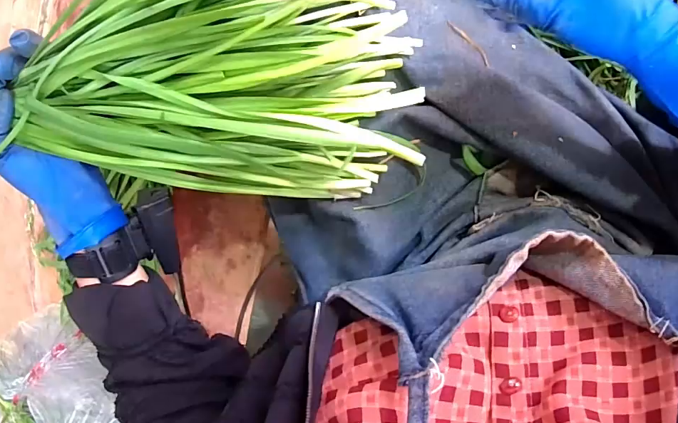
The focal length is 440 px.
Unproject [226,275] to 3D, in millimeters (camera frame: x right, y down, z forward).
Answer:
(-128, 77, 492)

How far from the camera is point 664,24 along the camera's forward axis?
0.541 feet

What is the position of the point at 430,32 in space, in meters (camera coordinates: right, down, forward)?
(0.071, -0.138, 0.315)

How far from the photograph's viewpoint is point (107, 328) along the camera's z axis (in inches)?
11.34

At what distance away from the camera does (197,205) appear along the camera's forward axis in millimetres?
481

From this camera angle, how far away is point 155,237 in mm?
334

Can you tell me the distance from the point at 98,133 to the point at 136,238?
0.12 metres

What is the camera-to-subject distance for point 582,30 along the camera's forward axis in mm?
182

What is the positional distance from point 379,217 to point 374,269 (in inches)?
1.59

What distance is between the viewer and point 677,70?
0.17 m

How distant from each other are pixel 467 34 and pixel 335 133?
0.574 ft

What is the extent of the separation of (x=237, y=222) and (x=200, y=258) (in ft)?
0.26

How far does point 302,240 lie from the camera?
1.203 ft

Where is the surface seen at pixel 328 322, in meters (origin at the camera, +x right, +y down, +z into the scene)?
(-0.007, 0.070, 0.267)

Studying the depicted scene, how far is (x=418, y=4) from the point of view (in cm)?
31.1

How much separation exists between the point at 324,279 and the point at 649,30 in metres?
0.30

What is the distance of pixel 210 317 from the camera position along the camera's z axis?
51.3cm

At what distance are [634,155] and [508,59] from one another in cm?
13.8
